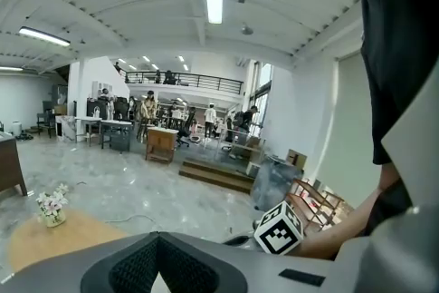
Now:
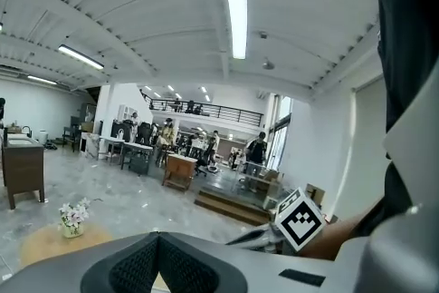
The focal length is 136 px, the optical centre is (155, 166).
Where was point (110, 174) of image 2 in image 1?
[91, 155]
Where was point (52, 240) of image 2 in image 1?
[35, 233]
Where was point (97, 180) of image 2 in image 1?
[78, 164]
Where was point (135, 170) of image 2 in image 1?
[116, 148]
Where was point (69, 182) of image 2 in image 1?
[50, 170]
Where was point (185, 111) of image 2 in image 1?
[163, 82]
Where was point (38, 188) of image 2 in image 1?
[18, 182]
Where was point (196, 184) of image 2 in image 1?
[180, 155]
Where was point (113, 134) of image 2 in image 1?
[89, 113]
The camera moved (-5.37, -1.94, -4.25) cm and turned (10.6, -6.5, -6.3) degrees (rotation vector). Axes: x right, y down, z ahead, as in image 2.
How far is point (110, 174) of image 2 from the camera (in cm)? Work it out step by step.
Same point in image 1: (91, 155)
Lens distortion: small
Corrected for the turn = (91, 155) rotated by (-10.6, 6.5, 6.3) degrees = (109, 174)
Disparity in x = 109 - 110 = -1 px, too small to triangulate
Estimated depth ≈ 329.0 cm
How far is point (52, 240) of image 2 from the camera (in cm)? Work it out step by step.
Same point in image 1: (35, 233)
Lens distortion: too large to triangulate
Estimated depth ≈ 61.0 cm
